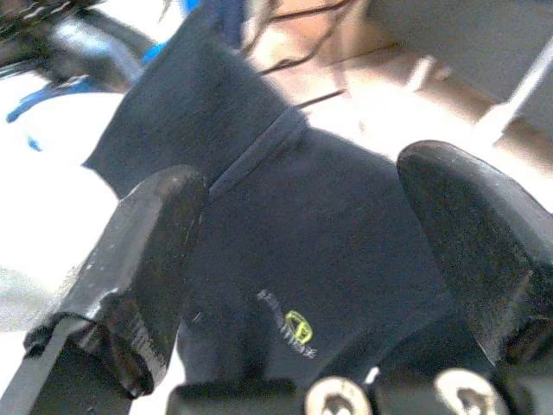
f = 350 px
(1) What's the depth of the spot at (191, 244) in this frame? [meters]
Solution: 0.082
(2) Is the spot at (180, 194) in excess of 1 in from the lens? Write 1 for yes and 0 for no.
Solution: 1
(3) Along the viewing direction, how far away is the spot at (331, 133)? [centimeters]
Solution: 13.4
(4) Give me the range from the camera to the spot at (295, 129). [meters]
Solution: 0.132
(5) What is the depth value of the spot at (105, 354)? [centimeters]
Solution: 5.8
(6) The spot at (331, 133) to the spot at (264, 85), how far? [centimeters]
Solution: 3.2
